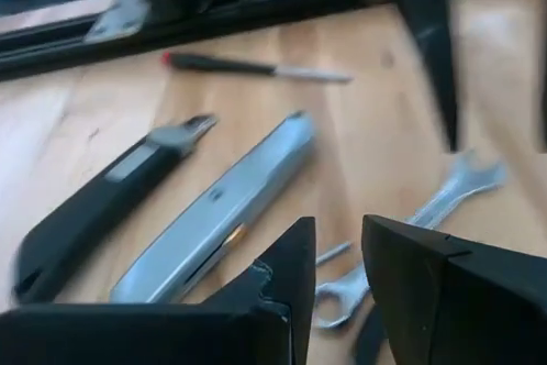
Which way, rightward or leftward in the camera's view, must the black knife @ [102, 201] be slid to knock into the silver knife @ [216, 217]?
rightward
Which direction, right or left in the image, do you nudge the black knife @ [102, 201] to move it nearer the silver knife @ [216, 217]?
right
